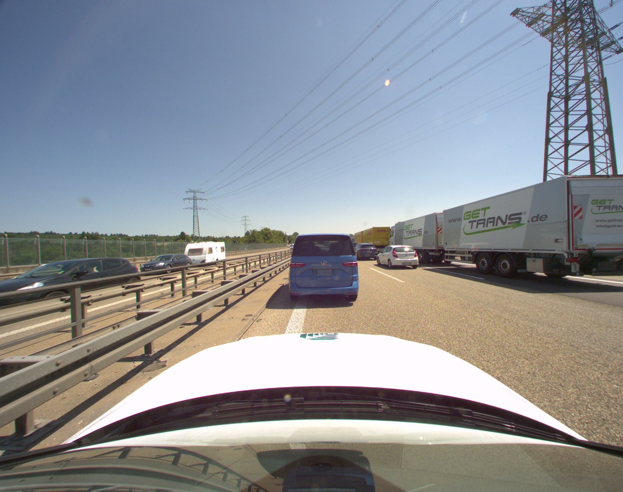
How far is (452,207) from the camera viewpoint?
44.4ft

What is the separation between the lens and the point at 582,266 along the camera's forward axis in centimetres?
786

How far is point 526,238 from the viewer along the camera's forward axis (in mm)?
8998

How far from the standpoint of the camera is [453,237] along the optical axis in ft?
45.9

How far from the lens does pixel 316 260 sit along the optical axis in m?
5.92

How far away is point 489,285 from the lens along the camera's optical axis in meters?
8.47

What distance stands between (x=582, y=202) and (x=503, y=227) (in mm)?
2682

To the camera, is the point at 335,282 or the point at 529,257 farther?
the point at 529,257

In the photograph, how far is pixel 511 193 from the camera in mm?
9614

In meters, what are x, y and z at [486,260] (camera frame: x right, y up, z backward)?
(8.29, -0.76, -11.34)

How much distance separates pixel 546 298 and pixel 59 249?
111ft

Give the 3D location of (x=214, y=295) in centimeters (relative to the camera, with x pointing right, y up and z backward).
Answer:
(-191, -96, -442)

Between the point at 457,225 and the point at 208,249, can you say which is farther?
the point at 208,249

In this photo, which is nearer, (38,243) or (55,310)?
(55,310)

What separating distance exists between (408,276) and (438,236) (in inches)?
248

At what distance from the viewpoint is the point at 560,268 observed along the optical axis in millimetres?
8139

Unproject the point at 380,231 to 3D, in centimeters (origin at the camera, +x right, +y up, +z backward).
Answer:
(957, 187, -3436)

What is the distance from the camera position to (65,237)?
72.1 ft

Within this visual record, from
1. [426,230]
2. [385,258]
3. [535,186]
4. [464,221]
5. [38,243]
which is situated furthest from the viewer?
[38,243]

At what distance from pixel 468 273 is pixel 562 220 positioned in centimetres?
500

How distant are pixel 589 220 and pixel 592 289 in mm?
2161

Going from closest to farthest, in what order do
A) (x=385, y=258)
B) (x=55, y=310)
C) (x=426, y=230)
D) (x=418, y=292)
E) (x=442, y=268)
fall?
1. (x=55, y=310)
2. (x=418, y=292)
3. (x=442, y=268)
4. (x=385, y=258)
5. (x=426, y=230)

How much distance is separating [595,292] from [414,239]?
12.6m
